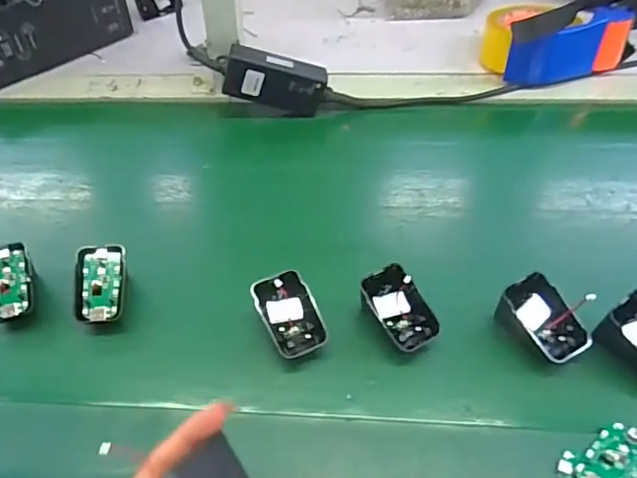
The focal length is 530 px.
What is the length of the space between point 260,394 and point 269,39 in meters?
0.533

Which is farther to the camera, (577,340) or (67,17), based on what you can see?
(67,17)

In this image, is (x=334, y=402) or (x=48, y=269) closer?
(x=334, y=402)

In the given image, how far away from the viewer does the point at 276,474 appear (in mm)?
364

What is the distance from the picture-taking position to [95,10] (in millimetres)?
716

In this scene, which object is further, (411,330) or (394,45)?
(394,45)

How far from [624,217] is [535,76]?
23.4 cm

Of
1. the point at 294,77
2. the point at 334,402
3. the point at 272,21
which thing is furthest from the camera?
the point at 272,21

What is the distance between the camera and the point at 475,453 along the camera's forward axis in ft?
1.242

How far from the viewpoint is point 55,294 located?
0.476 meters

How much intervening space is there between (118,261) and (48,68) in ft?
1.321

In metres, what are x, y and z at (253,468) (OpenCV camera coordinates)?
(-0.047, 0.164, 0.362)

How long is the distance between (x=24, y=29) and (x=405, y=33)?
0.510 metres

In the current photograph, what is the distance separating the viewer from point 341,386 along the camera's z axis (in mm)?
420

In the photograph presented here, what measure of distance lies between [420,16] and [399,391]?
583 millimetres

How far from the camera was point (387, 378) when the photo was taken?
42.6cm

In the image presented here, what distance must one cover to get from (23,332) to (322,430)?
0.285 meters

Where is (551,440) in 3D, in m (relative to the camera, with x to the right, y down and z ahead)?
(0.167, 0.148, 0.390)

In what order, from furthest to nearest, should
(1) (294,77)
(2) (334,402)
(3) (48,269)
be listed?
1. (1) (294,77)
2. (3) (48,269)
3. (2) (334,402)

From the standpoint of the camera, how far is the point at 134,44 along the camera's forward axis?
2.467 ft

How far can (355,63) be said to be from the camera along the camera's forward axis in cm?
71.7

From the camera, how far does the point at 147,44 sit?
0.753 metres

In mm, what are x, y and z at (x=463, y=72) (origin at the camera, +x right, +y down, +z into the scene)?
(183, -213, 714)
